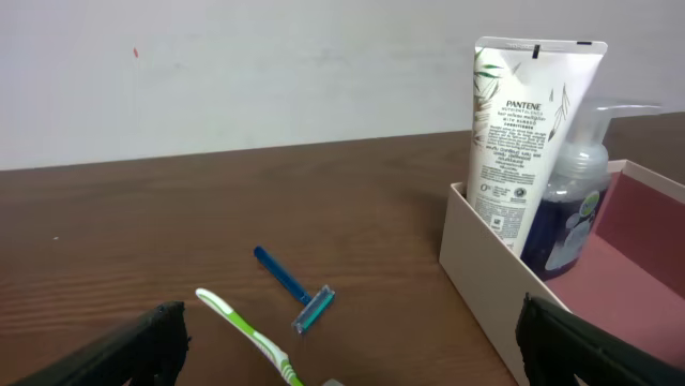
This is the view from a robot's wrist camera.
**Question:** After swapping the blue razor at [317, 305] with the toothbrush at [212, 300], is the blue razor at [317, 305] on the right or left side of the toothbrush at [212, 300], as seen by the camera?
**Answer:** Left

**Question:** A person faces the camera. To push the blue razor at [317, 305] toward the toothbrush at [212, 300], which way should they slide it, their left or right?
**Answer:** Right

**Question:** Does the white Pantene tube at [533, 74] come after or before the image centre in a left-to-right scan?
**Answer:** After

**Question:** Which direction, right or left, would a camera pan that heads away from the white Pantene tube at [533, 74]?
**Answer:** Left

